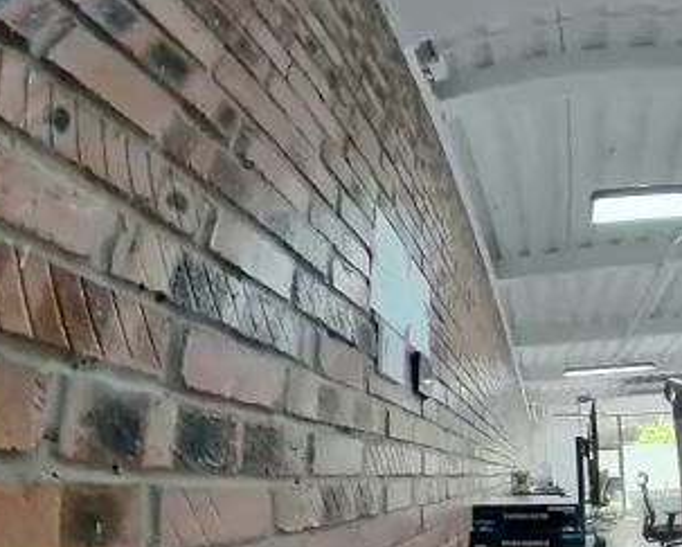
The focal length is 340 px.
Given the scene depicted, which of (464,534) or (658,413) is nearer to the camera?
(464,534)

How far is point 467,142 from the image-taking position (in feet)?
6.16

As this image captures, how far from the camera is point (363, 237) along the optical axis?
586 mm

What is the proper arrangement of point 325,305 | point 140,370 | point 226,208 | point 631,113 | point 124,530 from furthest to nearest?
point 631,113 > point 325,305 > point 226,208 > point 140,370 > point 124,530

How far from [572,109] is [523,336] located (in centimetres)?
266.0

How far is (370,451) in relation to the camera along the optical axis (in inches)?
17.41

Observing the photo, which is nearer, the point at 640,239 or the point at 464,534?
the point at 464,534

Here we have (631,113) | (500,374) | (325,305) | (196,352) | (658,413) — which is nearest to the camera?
(196,352)

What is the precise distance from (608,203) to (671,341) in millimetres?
3099

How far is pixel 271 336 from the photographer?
13.65 inches

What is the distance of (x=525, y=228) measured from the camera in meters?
2.31

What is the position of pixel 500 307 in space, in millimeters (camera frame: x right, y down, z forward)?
(1246, 213, 2524)

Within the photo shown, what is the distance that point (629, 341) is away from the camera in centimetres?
295.5

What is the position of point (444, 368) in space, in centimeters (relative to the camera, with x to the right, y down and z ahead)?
(27.3, 24.2, 85.3)

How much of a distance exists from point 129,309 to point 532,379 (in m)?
4.98

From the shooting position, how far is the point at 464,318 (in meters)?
1.21

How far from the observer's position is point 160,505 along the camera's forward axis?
0.20m

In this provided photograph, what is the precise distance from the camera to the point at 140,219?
0.26m

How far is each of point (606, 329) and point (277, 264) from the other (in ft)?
13.13

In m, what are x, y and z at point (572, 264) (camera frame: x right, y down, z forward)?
(1.722, -0.176, 2.299)

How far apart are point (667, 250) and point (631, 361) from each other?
2.42 metres

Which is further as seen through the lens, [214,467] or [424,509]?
[424,509]

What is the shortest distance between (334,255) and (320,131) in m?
0.19
